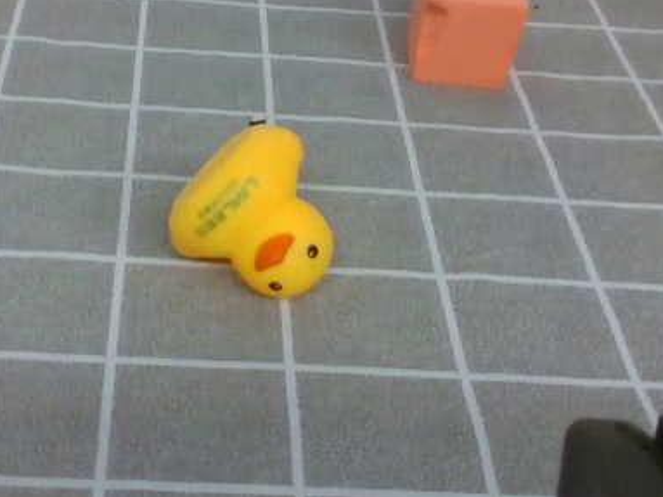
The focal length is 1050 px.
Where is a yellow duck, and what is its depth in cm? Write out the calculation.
Location: (243, 215)
Edges: (195, 173), (334, 240)
Apparent size = √((334 − 195)² + (240 − 173)²) = 154 px
Physical size ≈ 4.5 cm
Distance = focal length × physical size / apparent size = 1050 × 4.5 / 154 = 30.7 cm
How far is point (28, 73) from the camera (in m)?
0.383
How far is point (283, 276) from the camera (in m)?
0.301
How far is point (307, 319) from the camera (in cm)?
30.7
